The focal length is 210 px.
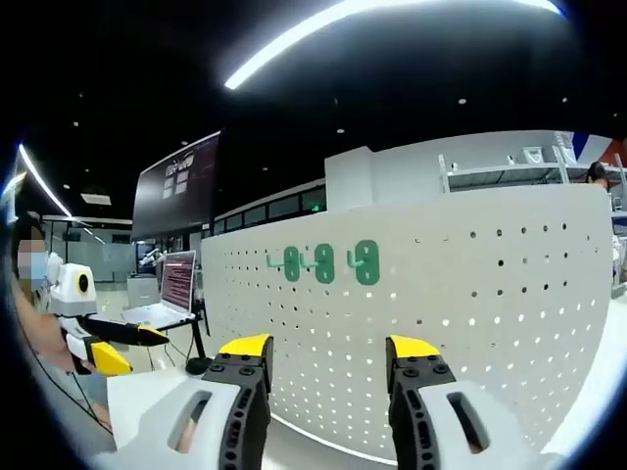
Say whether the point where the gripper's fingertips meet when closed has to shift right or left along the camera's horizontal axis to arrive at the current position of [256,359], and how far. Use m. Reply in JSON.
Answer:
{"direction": "left", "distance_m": 0.041}

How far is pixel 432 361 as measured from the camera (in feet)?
0.251

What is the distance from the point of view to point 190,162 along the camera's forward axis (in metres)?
0.607

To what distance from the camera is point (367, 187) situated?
2651mm

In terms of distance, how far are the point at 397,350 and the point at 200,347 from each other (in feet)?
3.040

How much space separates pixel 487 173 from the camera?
1594mm

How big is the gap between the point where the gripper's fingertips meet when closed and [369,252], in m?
0.092

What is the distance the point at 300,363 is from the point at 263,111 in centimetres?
263.9

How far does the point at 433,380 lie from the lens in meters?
0.063

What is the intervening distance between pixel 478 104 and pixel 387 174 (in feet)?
5.486

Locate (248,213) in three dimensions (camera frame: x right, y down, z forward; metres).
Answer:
(-1.896, -0.668, 4.858)

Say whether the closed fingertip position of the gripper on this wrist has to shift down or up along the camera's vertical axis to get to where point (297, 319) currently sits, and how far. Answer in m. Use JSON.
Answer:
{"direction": "down", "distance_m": 0.047}

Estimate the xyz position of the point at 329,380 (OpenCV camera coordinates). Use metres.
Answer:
(0.006, 0.180, 0.224)

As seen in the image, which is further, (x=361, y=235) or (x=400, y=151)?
(x=400, y=151)

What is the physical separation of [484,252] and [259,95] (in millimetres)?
2514

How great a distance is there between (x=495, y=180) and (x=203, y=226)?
267.7 cm

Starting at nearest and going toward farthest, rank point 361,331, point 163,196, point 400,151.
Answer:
1. point 361,331
2. point 163,196
3. point 400,151

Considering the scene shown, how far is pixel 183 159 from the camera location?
619 mm

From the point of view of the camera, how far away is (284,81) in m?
1.673

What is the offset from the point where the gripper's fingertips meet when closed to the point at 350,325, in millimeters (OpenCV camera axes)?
(16, 37, 84)

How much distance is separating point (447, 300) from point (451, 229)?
63 millimetres

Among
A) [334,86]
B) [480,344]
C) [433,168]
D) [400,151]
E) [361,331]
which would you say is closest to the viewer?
[480,344]

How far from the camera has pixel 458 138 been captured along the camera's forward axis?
83.38 inches

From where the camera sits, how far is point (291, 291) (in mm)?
261

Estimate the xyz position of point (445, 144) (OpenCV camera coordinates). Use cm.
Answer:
(162.0, -130.4, 223.8)

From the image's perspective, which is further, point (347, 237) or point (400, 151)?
point (400, 151)

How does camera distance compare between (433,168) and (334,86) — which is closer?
(334,86)
